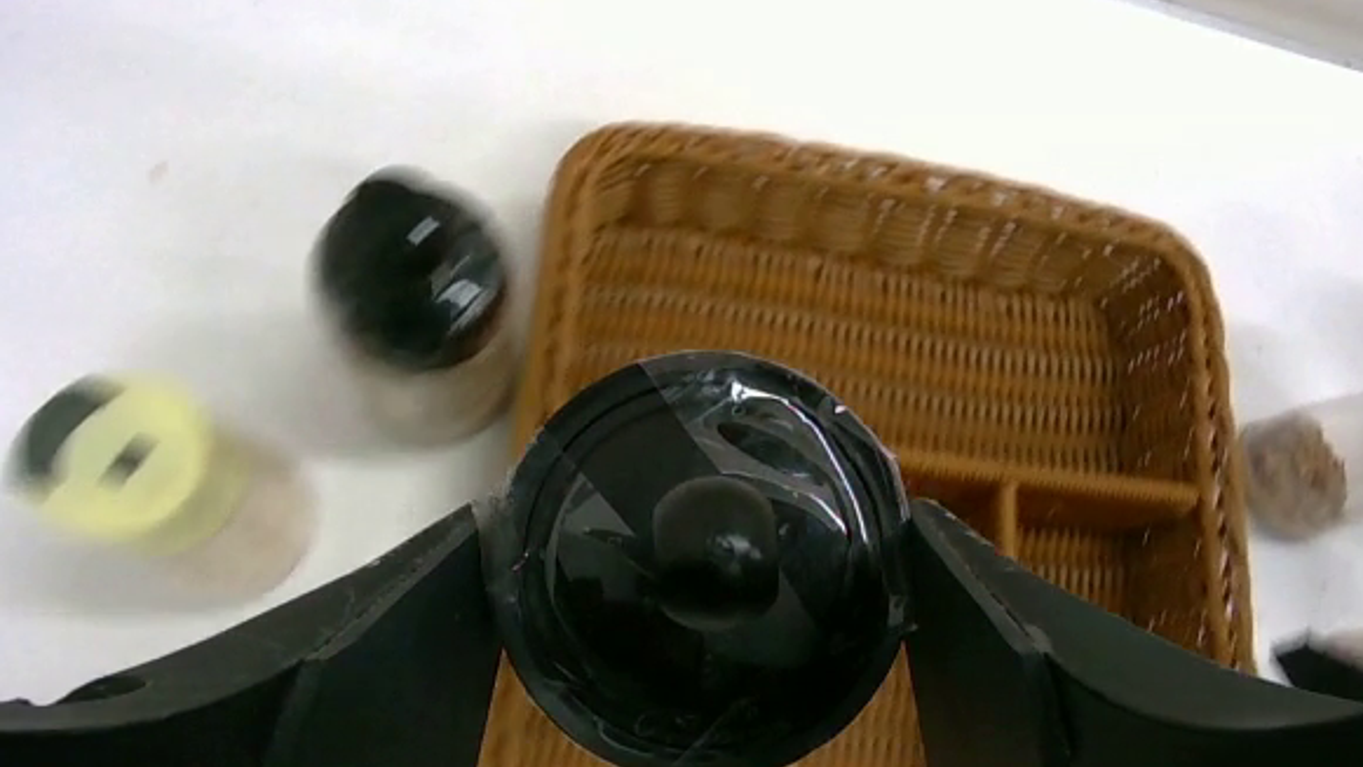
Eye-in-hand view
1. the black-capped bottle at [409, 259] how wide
2.2 inches.
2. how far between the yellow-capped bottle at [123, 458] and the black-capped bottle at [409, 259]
3.7 inches.
